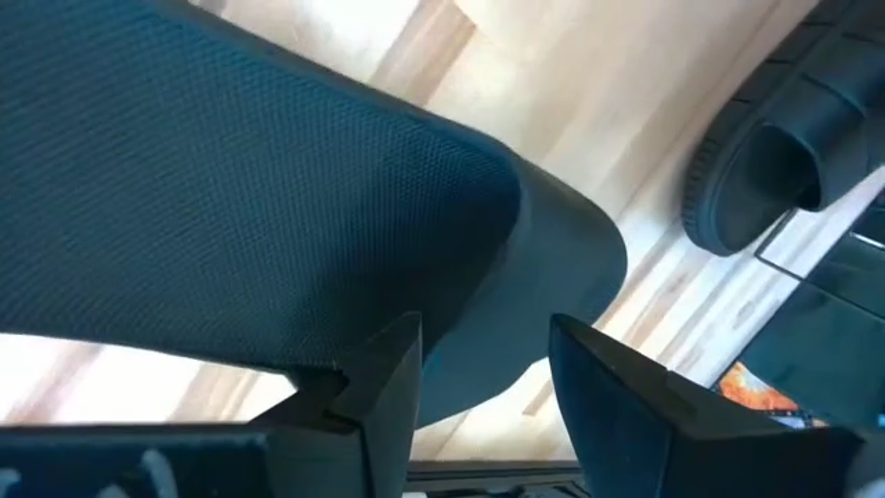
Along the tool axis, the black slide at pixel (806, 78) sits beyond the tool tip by 161 millimetres.
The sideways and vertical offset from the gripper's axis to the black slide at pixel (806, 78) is 184 millimetres right and 63 millimetres up.
